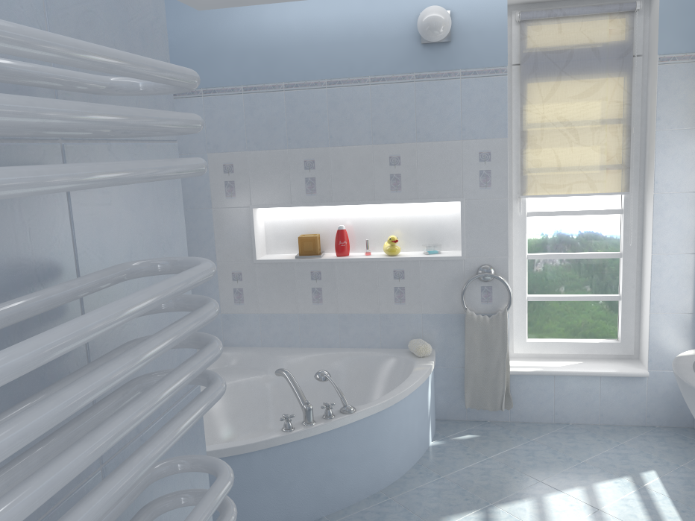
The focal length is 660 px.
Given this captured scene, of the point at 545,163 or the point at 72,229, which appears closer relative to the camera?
the point at 72,229

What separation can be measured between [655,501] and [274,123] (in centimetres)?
279

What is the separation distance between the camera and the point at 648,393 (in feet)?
12.3

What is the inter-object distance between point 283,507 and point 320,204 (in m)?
1.76

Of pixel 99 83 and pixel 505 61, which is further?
pixel 505 61

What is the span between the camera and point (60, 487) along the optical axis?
398 mm

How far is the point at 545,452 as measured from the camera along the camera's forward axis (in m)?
3.53

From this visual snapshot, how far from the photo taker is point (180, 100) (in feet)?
13.1

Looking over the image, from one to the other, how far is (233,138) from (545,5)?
193cm

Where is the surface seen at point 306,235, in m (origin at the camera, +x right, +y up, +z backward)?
(-0.26, 0.16, -4.10)

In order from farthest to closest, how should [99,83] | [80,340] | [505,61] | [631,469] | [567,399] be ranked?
1. [567,399]
2. [505,61]
3. [631,469]
4. [99,83]
5. [80,340]

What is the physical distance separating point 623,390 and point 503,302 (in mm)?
840

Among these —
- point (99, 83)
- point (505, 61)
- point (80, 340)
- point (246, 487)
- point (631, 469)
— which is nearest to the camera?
point (80, 340)

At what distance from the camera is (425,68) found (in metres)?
3.69

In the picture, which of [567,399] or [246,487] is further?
[567,399]

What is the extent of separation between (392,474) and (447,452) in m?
0.45

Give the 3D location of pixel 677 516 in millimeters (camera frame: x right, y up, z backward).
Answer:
(1441, -1117, -2877)

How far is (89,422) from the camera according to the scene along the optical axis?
1.91 feet

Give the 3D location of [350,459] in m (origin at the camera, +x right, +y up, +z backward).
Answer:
(0.01, -0.93, -3.06)

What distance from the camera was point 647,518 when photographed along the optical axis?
2871 millimetres

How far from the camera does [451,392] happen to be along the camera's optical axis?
3.98 m

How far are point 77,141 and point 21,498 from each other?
392 mm

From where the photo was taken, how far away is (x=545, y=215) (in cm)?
389
